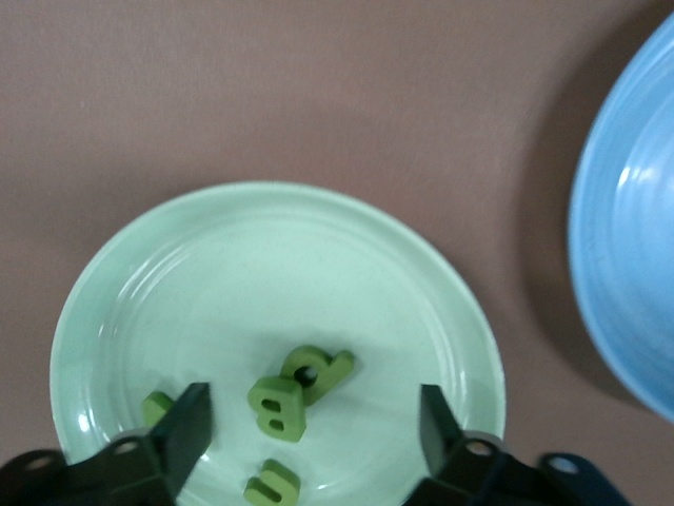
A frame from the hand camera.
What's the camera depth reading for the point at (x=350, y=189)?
Around 18.3 centimeters.
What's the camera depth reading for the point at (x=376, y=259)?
Around 18.0 centimeters.
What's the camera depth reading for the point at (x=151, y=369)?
Around 19.9 centimeters.
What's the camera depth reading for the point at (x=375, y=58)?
Around 17.2 centimeters.
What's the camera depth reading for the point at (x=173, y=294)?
Around 19.1 centimeters.
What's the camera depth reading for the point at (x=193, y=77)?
Around 17.8 centimeters.
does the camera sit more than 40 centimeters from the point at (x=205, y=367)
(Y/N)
N
